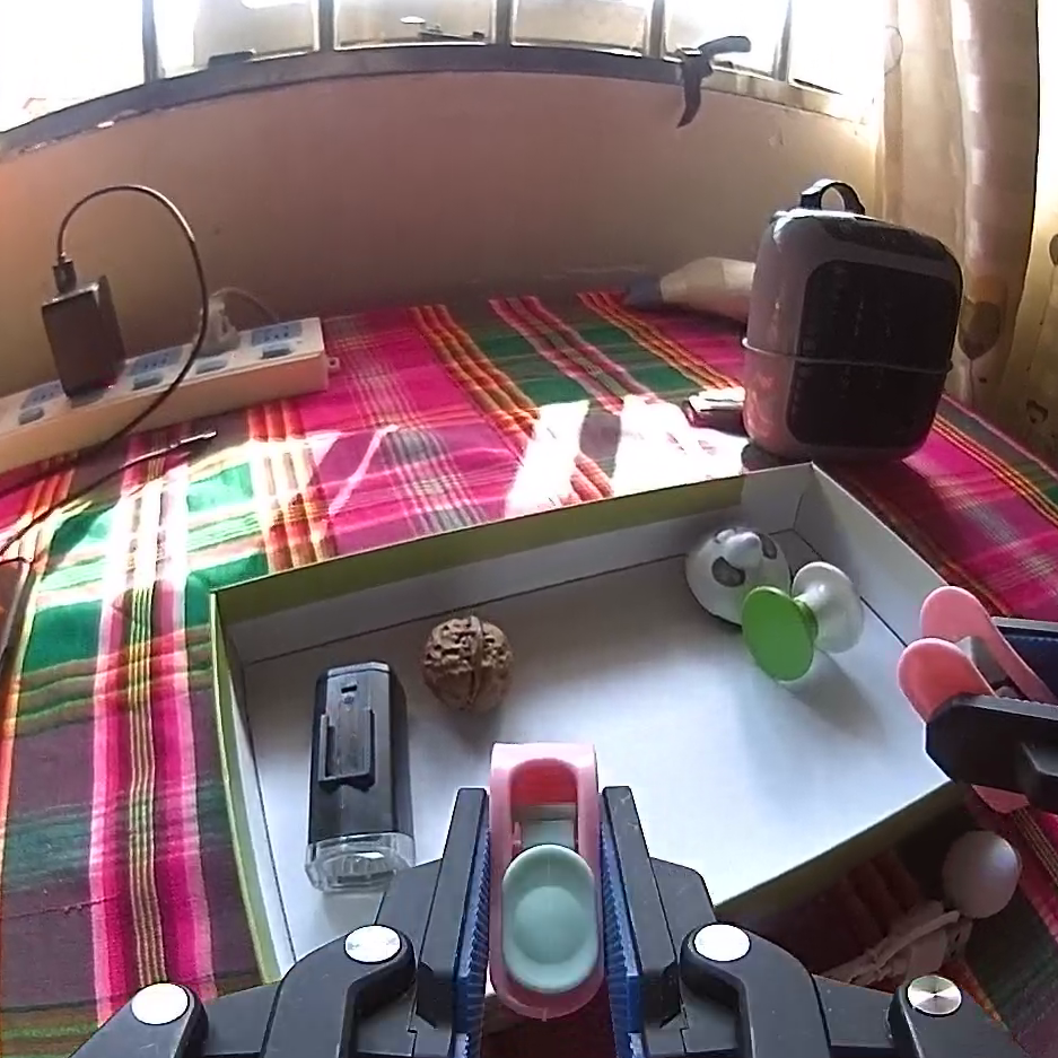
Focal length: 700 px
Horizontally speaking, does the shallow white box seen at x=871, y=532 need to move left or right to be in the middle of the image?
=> left
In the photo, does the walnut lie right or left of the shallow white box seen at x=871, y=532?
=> left
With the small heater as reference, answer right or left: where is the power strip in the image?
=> left
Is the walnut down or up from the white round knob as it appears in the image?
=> up
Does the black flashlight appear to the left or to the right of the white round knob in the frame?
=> left
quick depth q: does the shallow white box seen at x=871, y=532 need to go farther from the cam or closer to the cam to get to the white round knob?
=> closer
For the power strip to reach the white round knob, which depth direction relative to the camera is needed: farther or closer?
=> closer
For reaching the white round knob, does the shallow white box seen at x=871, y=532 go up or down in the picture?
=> down
